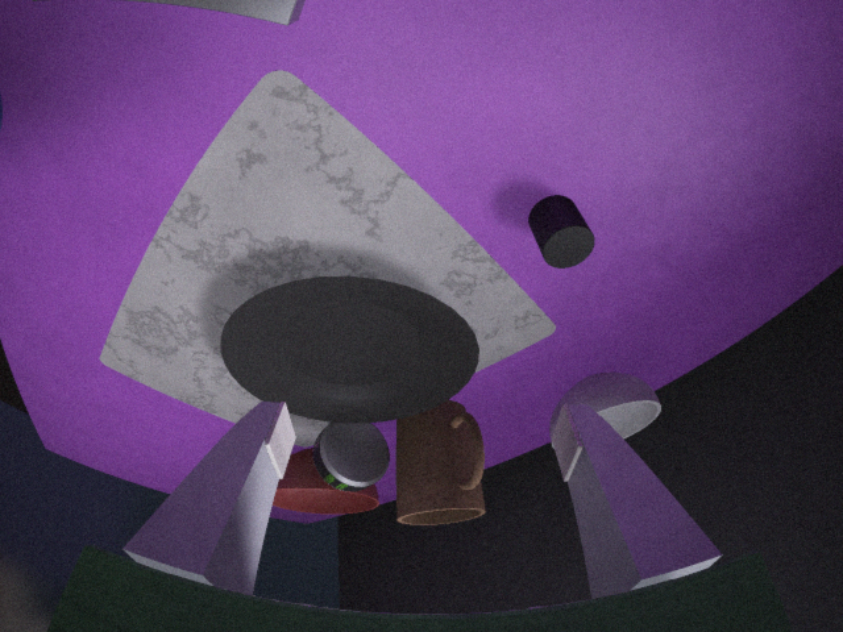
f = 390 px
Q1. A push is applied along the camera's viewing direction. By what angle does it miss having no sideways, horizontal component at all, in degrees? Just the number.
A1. 50

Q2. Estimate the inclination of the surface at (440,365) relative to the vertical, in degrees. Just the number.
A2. 63

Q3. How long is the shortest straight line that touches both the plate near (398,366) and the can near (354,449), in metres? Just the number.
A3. 0.020

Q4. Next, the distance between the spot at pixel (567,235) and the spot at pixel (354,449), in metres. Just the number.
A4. 0.319

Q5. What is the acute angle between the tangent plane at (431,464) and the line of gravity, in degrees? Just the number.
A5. 2

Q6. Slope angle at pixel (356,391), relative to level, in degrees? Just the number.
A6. 20

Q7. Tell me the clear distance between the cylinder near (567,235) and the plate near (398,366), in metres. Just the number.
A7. 0.071

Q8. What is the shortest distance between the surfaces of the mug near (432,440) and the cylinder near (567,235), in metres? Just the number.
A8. 0.192

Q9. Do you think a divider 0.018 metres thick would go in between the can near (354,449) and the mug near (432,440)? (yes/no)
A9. No

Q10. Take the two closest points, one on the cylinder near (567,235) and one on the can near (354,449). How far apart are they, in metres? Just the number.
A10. 0.295

